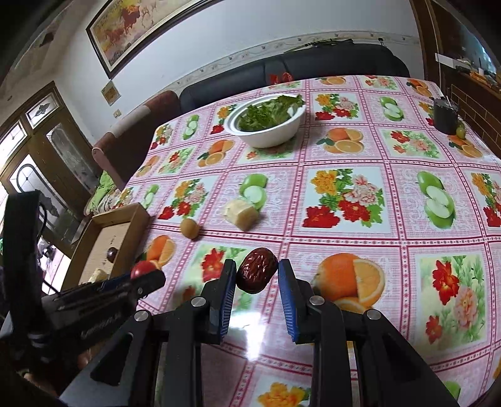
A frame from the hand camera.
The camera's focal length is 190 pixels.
**Question:** Give me the depth of the white bowl.
**Answer:** Around 11.1 inches.

**Question:** Give me a length estimate for the brown date @ (258, 267).
**Answer:** Around 1.2 inches.

**Question:** Edge to edge, how wide is the brown date @ (258, 267)?
**Answer:** Around 0.8 inches.

